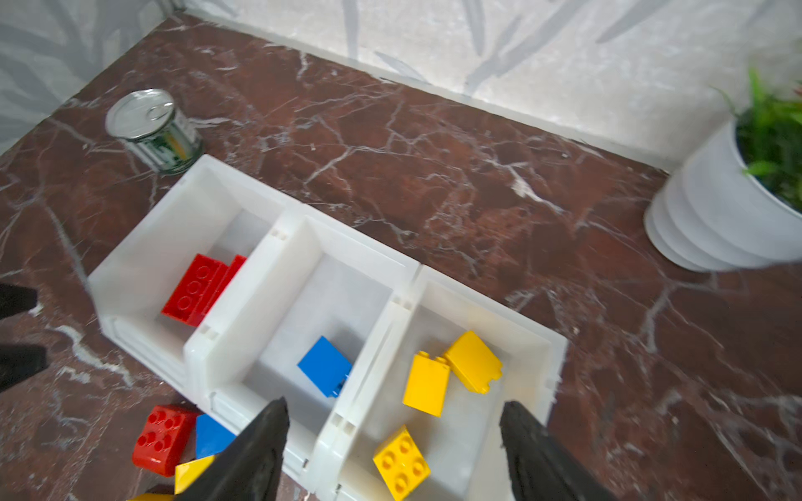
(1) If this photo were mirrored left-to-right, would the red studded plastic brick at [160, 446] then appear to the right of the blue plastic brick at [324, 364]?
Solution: yes
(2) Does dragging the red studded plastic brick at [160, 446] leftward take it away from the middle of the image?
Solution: yes
